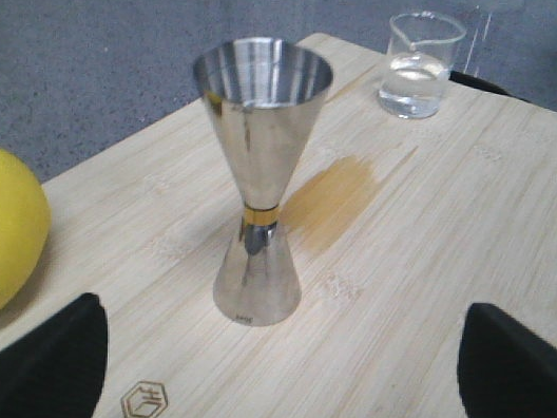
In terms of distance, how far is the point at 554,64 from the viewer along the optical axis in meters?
0.482

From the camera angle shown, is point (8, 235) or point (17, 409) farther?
point (8, 235)

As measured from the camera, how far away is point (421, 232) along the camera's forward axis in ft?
0.927

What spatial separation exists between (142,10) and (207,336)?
40.2 cm

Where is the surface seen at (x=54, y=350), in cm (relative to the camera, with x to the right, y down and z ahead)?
(-3.8, 2.4, 9.1)

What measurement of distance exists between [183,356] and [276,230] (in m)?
0.065

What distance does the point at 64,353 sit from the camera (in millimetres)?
95

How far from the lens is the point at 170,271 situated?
0.830 ft

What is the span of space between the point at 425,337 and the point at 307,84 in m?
0.126

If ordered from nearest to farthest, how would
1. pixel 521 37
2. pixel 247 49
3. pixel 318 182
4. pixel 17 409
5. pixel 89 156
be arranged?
pixel 17 409 < pixel 247 49 < pixel 318 182 < pixel 89 156 < pixel 521 37

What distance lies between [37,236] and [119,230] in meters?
0.054

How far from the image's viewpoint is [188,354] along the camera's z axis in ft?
0.726

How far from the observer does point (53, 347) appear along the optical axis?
0.297ft

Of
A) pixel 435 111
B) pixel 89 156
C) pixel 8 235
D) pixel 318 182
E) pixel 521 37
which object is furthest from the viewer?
pixel 521 37

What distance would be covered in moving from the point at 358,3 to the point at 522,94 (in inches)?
8.69

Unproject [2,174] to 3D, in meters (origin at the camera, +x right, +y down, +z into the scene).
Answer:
(-0.113, -0.014, 0.216)

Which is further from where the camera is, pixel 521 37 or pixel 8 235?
pixel 521 37

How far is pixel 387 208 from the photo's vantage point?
29.5 centimetres

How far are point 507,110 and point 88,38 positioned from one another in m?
0.362

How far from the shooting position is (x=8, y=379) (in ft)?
0.264

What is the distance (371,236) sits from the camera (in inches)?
10.93

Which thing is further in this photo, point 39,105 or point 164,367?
point 39,105

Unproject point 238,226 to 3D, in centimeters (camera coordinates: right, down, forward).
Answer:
(-1.7, 0.7, 22.0)
